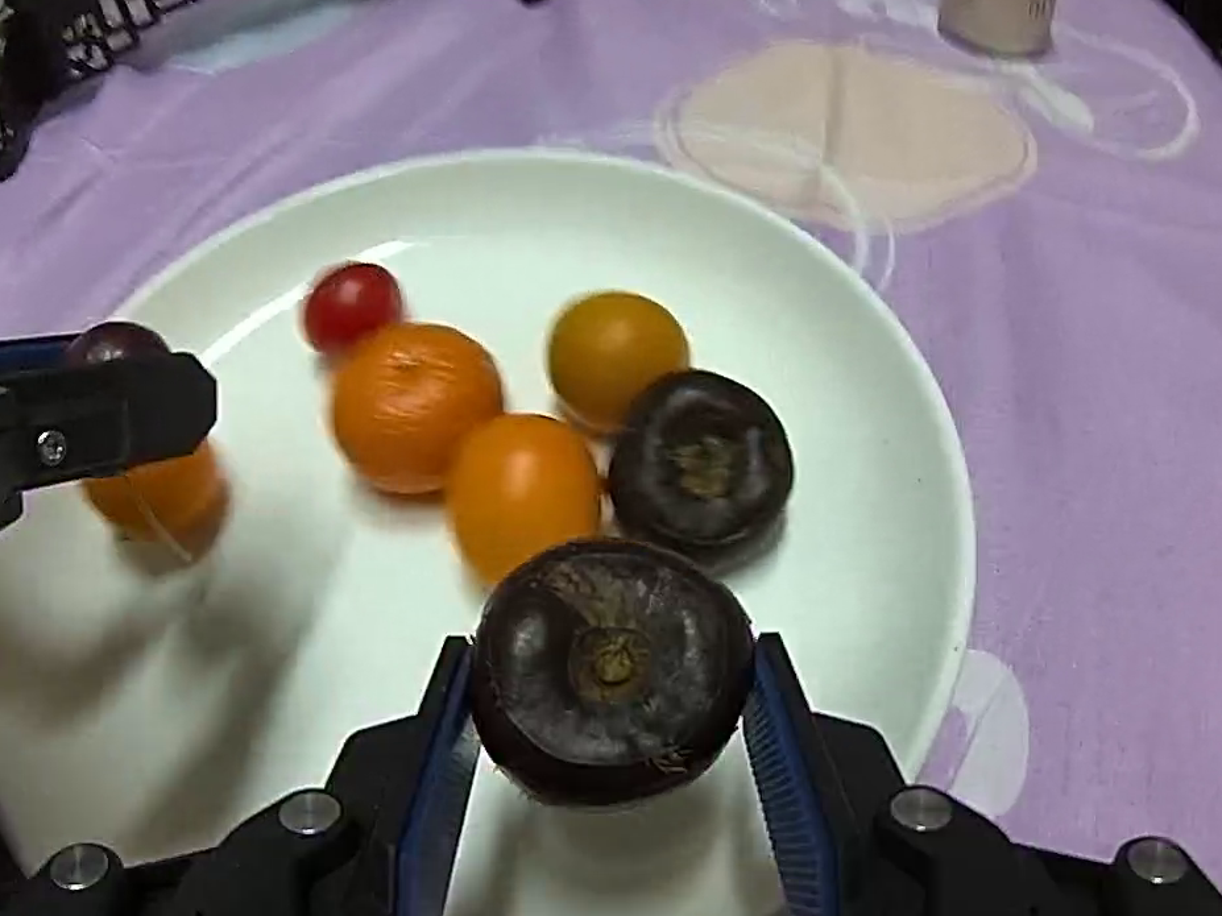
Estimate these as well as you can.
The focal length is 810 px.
(1) If this photo were printed on clear film and viewed from the back, would the small orange fruit at pixel column 414, row 393 be on the right or left of the dark brown wrinkled fruit at pixel column 612, row 654?
Solution: right
(2) Is it true that the part of the white plate at pixel column 143, row 708 is anywhere but the left half of the image?
Solution: no
(3) To move the view from the dark brown wrinkled fruit at pixel column 612, row 654 over to the small orange fruit at pixel column 414, row 393, should the camera pan left or right?
Solution: left
